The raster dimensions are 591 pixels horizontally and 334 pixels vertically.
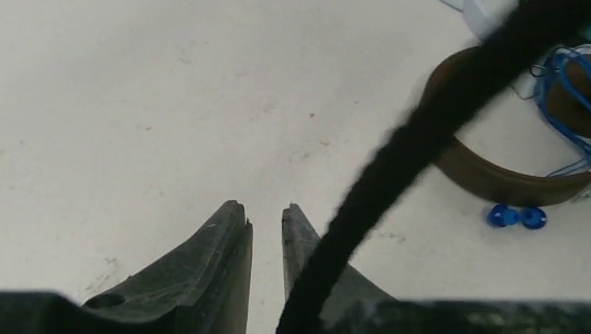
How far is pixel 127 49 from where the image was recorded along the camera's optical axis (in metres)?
0.413

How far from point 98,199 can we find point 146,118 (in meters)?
0.079

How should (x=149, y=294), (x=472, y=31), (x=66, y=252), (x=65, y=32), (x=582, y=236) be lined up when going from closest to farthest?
(x=149, y=294) → (x=66, y=252) → (x=582, y=236) → (x=65, y=32) → (x=472, y=31)

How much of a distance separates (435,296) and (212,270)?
265 mm

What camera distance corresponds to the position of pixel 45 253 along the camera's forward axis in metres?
0.305

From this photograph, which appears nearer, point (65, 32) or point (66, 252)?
point (66, 252)

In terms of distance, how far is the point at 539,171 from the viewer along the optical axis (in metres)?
0.393

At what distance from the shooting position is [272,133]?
0.382 m

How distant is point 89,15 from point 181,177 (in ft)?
0.658

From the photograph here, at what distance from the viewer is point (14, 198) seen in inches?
12.73

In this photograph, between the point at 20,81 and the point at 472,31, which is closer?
the point at 20,81

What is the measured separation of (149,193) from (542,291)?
0.283 metres

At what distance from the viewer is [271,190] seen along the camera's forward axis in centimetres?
35.3

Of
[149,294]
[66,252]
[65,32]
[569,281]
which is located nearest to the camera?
[149,294]

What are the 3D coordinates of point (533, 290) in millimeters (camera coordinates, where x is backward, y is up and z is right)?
(-334, -85, 164)

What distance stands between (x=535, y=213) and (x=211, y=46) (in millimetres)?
298

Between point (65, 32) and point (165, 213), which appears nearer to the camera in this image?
point (165, 213)

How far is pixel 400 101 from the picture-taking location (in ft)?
1.372

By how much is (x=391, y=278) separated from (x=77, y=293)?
0.668ft

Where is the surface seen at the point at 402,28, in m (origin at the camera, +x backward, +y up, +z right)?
(-0.473, 0.138, 0.106)

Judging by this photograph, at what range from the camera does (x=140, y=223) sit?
0.325 meters

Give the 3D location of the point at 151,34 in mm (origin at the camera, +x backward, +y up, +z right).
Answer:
(-427, 121, -132)

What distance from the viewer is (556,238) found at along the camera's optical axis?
35.9cm
